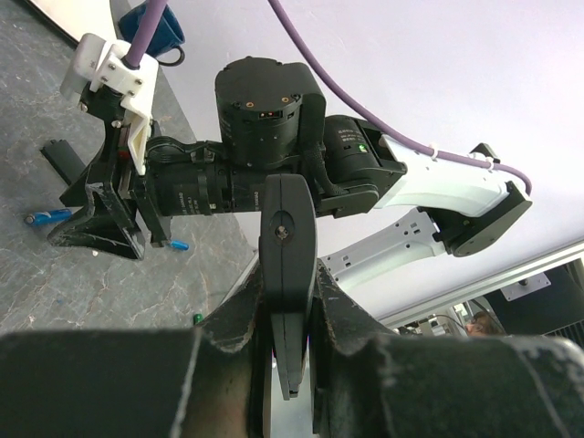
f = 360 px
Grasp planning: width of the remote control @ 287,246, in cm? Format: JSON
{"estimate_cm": 1.2}
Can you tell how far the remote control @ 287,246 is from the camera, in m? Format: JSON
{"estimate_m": 0.087}
